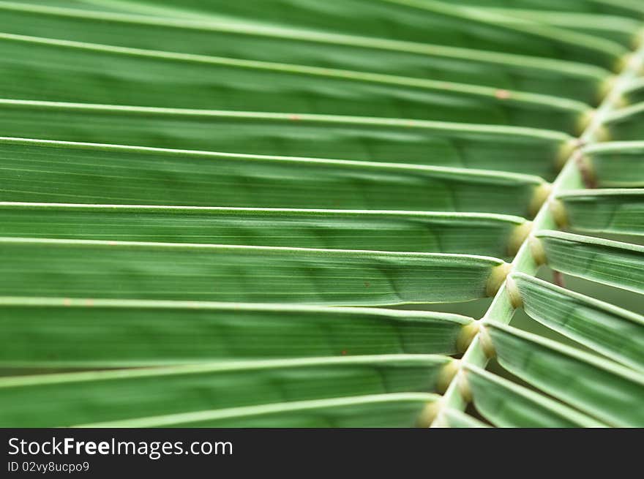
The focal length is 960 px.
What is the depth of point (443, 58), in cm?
61.1
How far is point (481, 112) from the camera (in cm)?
60.0
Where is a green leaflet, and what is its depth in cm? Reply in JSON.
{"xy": [304, 413], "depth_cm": 46.0}
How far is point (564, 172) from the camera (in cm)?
58.1
